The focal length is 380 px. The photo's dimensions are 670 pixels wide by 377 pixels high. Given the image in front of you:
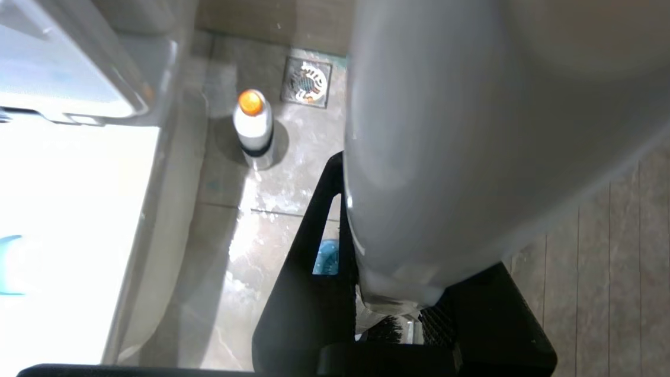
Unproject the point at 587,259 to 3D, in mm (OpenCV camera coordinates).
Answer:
(544, 153, 799)

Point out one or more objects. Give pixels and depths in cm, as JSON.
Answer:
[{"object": "floor drain", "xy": [306, 82], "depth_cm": 87.3}, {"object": "orange-capped bottle", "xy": [253, 126], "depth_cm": 57.3}]

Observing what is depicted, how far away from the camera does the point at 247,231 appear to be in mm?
798

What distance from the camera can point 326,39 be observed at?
32.00 inches

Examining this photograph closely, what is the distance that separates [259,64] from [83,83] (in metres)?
0.619

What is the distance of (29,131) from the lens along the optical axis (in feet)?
1.205

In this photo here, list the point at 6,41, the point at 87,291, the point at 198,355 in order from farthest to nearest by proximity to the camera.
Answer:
the point at 198,355 → the point at 87,291 → the point at 6,41

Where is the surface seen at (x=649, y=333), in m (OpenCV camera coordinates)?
(0.653, 0.301, 0.764)

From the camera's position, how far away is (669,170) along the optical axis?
2.879 ft

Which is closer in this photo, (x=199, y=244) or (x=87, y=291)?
(x=87, y=291)

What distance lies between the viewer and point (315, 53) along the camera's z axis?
0.877m

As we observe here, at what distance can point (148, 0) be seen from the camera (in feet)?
1.048

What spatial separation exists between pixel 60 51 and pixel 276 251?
23.10 inches

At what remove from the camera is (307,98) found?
0.866 meters

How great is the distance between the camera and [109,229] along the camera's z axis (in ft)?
1.189

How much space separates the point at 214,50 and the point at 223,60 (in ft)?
0.102

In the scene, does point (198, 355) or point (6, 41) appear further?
point (198, 355)

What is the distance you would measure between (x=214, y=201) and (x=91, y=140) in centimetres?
44.0
